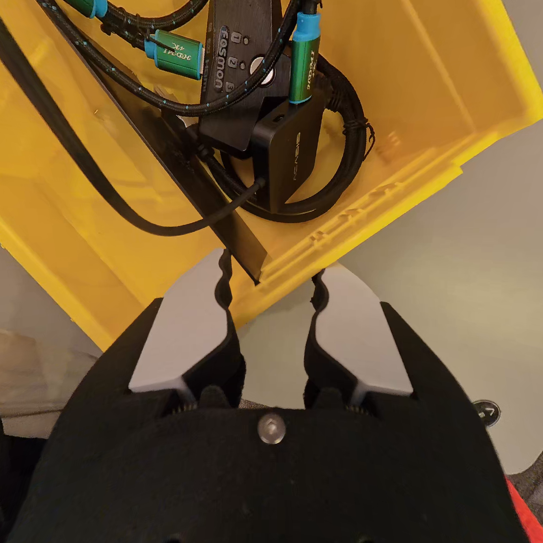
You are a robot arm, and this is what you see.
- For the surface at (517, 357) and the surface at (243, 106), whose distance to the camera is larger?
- The surface at (517, 357).
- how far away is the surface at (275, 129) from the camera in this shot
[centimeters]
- About 11.5cm.
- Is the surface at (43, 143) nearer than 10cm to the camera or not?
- No.
